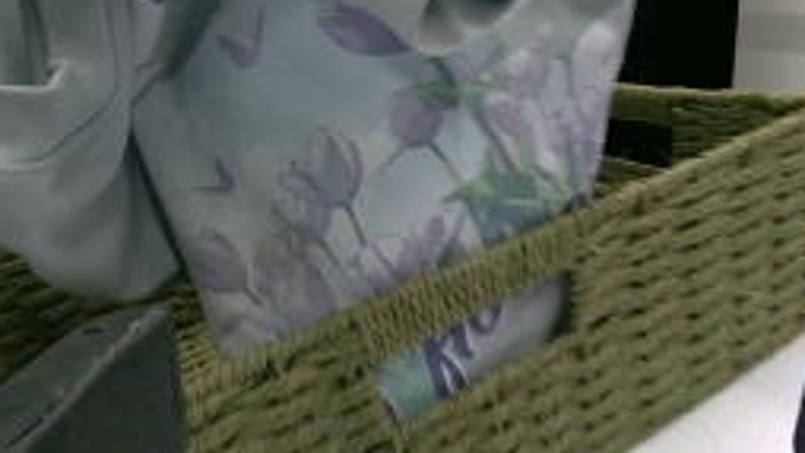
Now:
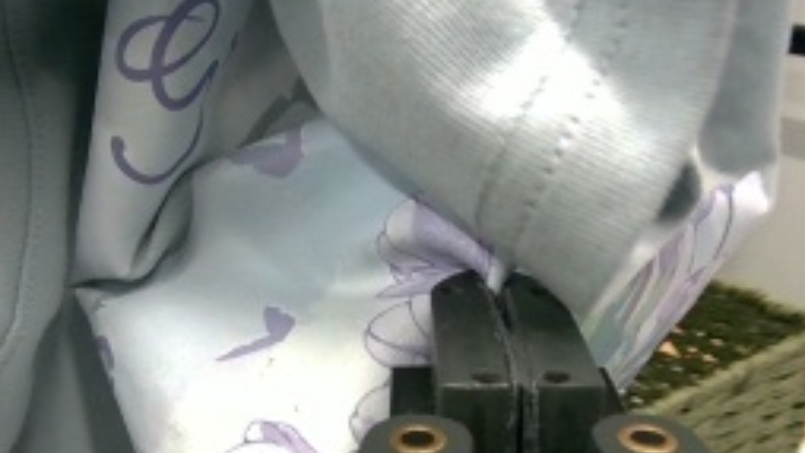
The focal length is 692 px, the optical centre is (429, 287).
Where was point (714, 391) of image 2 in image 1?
[720, 162]
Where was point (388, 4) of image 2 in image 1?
out of view
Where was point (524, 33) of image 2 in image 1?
out of view
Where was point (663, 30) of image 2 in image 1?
out of view
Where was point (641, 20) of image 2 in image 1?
out of view
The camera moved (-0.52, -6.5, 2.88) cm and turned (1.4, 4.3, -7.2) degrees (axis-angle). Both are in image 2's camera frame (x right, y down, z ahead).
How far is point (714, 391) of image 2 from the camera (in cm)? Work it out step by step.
Match in image 1: (720, 162)
Lens distortion: small
Without the rotation = (720, 162) rotated by (-1.4, -4.3, 7.2) degrees = (672, 216)
Disparity in y = 216 - 391 = -175 px
Pixels from centre = 216 - 287 = -71 px
Depth = (focal length * move down - pixels from centre * move ahead) / disparity = (692 * (-6.5) - (-71) * 2.88) / (-175) = (-4498 - (-204.48)) / (-175) = -4293.52 / (-175) = 24.5 cm
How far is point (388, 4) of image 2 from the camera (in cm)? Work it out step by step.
Match in image 1: out of view, so can't triangulate
Estimated depth ~ 9.1 cm
